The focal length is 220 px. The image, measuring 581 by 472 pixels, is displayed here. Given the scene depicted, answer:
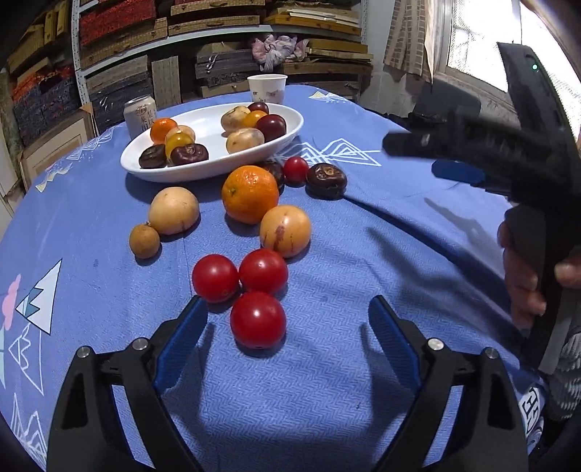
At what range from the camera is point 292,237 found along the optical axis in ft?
0.494

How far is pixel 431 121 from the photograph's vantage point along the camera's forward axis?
774 millimetres

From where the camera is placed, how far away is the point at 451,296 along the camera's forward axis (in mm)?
137

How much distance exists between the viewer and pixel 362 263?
0.526 ft

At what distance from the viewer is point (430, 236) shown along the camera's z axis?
0.174m

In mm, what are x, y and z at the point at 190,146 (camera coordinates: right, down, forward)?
(-105, -101, 213)

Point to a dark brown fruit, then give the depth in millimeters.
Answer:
[326, 180], 204 millimeters

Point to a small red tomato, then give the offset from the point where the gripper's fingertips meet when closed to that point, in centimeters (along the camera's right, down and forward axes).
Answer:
(296, 170), offset (1.0, -10.4, 8.7)

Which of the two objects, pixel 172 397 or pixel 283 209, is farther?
pixel 283 209

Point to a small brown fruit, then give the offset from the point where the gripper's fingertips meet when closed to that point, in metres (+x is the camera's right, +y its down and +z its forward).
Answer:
(144, 240), offset (-0.108, -0.033, 0.016)

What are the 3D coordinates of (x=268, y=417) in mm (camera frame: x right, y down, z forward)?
(-10, 95, 91)

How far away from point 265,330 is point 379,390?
2.99 inches

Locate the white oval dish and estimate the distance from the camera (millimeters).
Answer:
(211, 134), 307 millimeters

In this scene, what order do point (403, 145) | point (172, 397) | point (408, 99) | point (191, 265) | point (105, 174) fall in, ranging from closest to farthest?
point (172, 397) < point (403, 145) < point (191, 265) < point (105, 174) < point (408, 99)

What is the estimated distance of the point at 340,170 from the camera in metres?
0.211

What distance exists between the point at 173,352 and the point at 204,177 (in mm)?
171

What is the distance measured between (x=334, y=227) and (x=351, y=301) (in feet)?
0.229

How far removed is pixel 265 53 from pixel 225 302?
1410 mm

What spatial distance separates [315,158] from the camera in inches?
10.52

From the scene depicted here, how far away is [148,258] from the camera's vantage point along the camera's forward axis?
0.160 metres

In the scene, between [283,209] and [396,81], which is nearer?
[283,209]

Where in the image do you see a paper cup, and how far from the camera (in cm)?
[267,89], 32.7 cm
